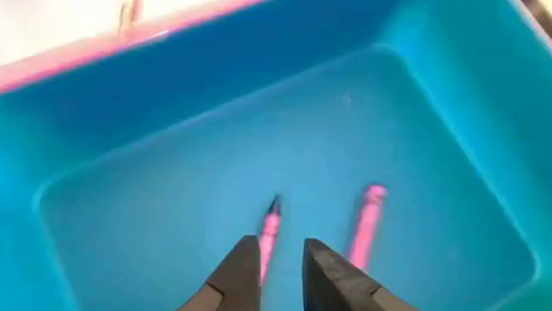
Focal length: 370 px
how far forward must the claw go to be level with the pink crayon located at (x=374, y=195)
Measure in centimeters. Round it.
10

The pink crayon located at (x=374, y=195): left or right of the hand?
right

